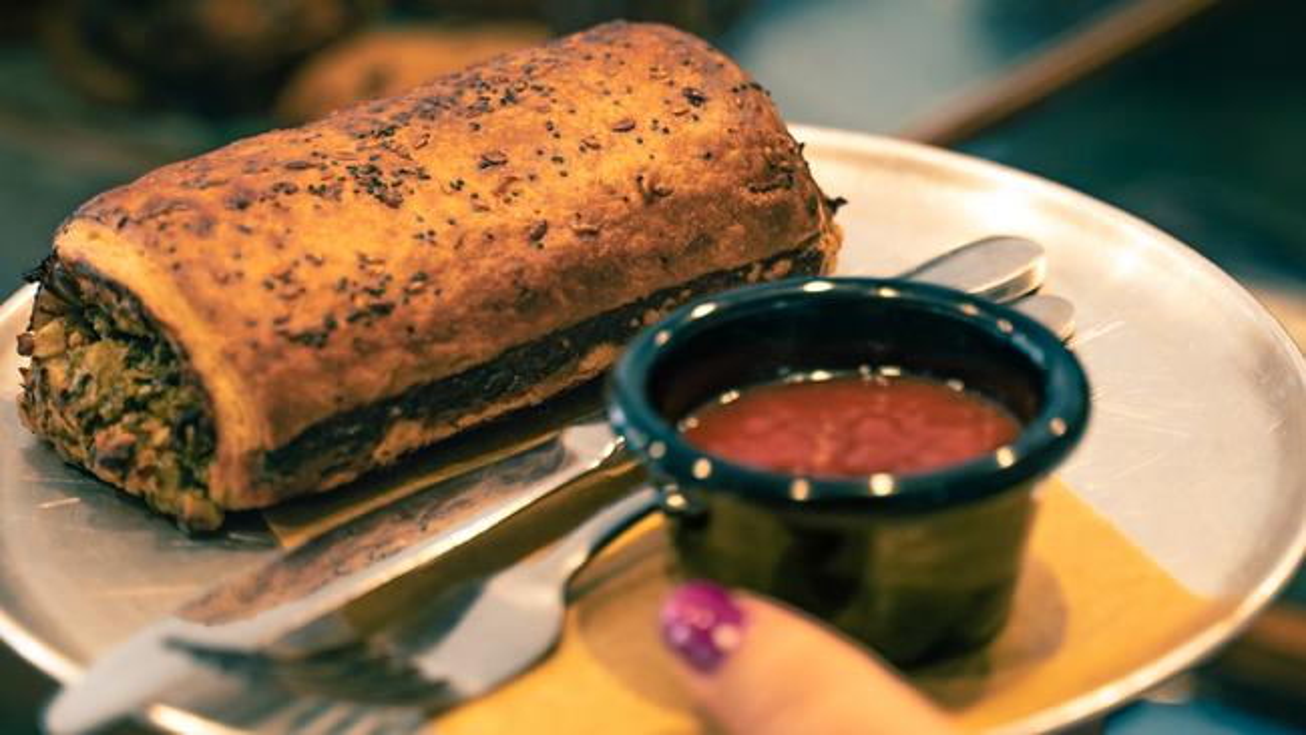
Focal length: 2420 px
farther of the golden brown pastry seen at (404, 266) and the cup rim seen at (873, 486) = the golden brown pastry
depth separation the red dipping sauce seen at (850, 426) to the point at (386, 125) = 2.5 inches
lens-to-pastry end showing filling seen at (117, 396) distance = 15.0 inches
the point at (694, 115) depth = 16.5 inches
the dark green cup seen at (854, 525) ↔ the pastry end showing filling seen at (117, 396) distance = 5.0 inches
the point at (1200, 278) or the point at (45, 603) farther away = the point at (1200, 278)
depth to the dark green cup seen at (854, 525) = 12.8 inches
